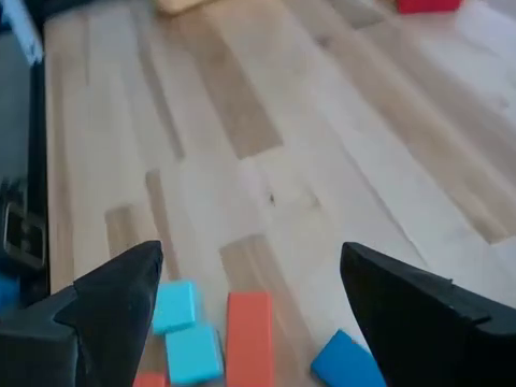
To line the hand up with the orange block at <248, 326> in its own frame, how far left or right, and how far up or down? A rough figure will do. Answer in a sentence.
In the gripper's frame, pointing the fingers straight at the orange block at <248, 326> calls for a shift of 1 cm to the right and 10 cm down.

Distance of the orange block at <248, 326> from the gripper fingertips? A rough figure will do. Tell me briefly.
13 cm from the fingertips.

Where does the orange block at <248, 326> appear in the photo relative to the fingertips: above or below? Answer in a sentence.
In the photo, the orange block at <248, 326> is below the fingertips.

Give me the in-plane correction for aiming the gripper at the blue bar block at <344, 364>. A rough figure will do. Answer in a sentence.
Correction is 6 cm to the right and 11 cm down.

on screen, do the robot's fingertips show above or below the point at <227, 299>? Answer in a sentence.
The robot's fingertips appear above the point at <227, 299> in the frame.

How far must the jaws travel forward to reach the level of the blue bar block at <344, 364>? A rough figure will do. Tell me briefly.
Roughly 6 cm.

